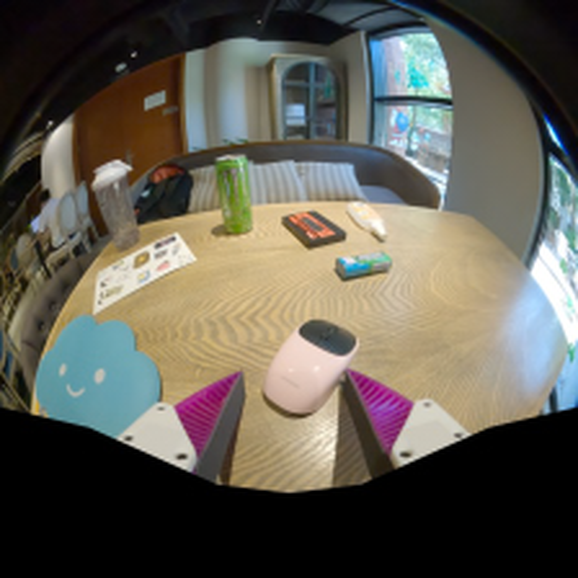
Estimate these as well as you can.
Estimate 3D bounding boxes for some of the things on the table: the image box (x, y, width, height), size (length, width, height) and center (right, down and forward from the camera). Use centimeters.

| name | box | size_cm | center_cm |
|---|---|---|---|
| pink computer mouse | [263, 320, 96, 93] | [7.6, 5.0, 4.9] | [1.8, 7.0, 18.1] |

